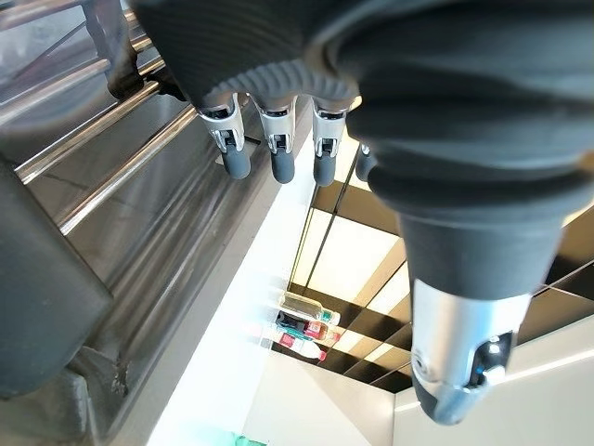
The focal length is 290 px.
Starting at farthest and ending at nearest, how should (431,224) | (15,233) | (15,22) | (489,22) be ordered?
(15,22), (15,233), (431,224), (489,22)

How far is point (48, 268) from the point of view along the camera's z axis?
0.101 m

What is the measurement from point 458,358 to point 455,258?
0.036 m

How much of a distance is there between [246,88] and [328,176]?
10.2cm

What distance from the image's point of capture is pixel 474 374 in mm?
87

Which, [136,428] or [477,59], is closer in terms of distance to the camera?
[477,59]

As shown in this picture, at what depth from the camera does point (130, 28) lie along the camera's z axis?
19.5 centimetres

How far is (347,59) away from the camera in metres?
0.062

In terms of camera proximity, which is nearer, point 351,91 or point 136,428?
point 351,91

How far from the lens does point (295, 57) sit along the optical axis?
7.1cm

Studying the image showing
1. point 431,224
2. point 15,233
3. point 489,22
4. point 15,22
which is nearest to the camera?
point 489,22

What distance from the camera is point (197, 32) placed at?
0.073 meters

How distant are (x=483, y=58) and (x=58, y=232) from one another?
5.33 inches

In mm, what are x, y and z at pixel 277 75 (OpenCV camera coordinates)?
(-7, -44, 78)

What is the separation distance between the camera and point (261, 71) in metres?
0.079

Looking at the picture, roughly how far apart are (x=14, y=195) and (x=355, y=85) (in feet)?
0.375

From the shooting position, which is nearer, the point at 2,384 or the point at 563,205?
the point at 563,205

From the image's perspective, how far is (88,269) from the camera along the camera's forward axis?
11.4 cm

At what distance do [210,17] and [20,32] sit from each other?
157 millimetres

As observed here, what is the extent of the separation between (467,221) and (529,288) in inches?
1.09

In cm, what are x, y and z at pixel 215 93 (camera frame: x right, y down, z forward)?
(-2.7, -4.6, 9.1)

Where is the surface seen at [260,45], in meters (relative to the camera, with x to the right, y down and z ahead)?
(-0.010, -0.048, 0.072)

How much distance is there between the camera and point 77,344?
0.113 metres
